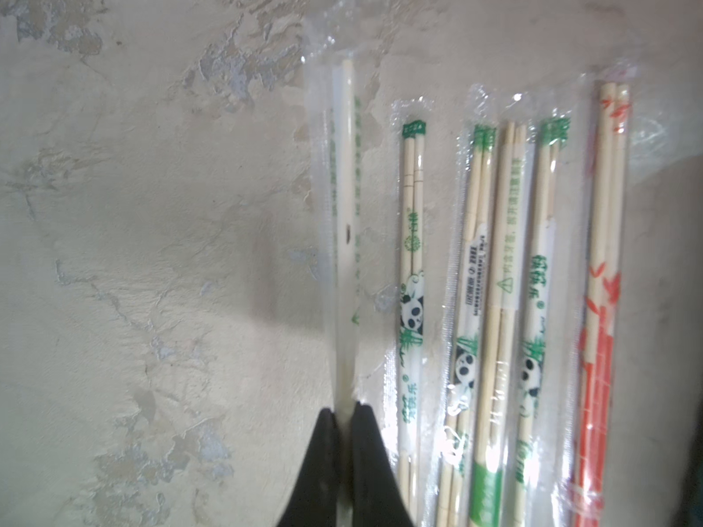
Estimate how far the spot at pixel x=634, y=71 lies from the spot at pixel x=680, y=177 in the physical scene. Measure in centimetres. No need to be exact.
Approximately 5 centimetres.
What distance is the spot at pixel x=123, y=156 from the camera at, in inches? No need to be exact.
Approximately 7 inches.
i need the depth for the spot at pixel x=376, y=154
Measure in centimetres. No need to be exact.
Approximately 15 centimetres.
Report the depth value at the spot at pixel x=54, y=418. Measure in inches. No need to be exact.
Approximately 8 inches.
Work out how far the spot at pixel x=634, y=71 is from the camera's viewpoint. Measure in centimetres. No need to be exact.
Approximately 13 centimetres.
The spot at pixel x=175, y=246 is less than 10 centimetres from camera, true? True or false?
False.
